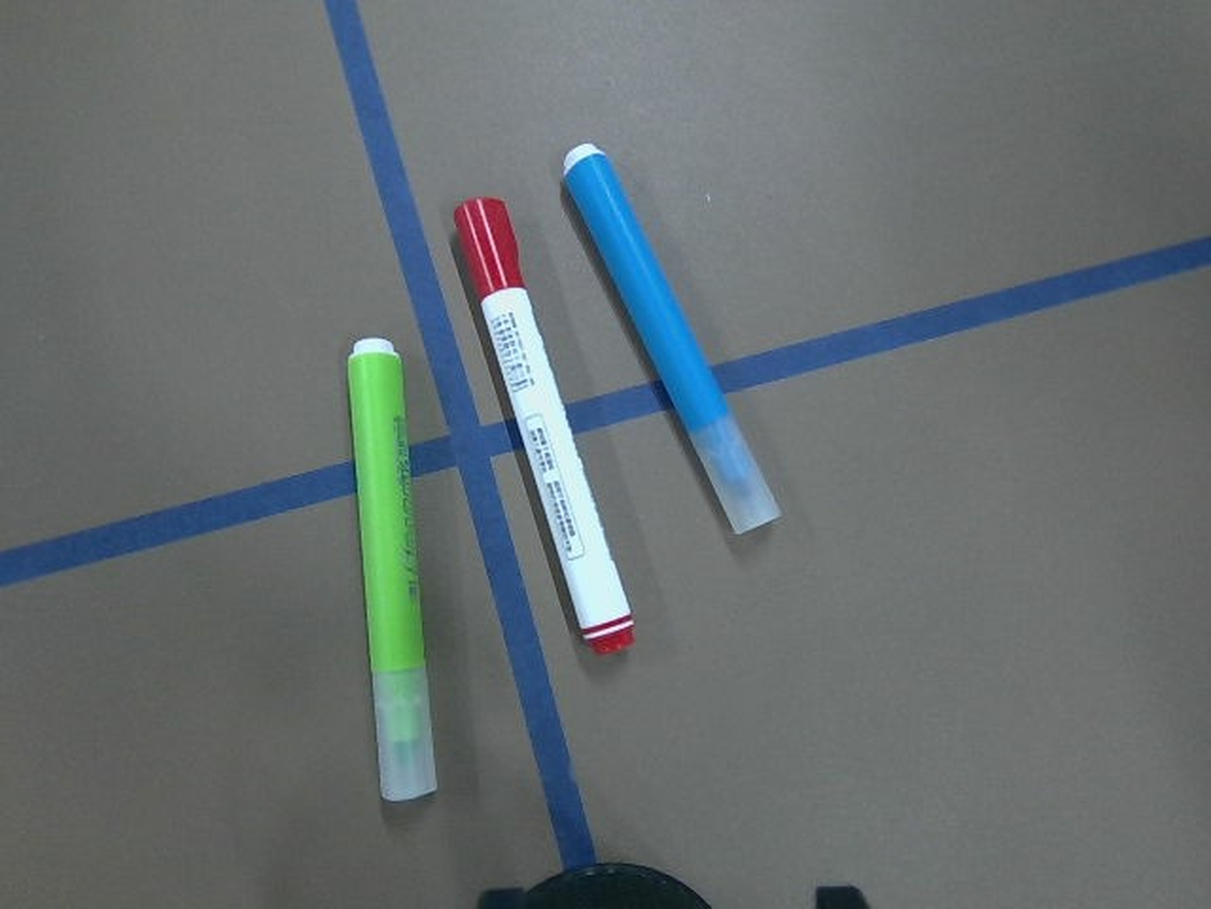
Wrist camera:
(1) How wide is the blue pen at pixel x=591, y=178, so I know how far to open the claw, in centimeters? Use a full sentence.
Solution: The blue pen at pixel x=591, y=178 is roughly 1.5 cm across.
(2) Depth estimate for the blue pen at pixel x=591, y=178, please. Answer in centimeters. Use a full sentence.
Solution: The camera sees the blue pen at pixel x=591, y=178 at a depth of 27.7 cm.
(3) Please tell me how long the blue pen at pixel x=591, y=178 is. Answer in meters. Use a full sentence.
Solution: Judging from the image, the blue pen at pixel x=591, y=178 is about 0.132 m long.
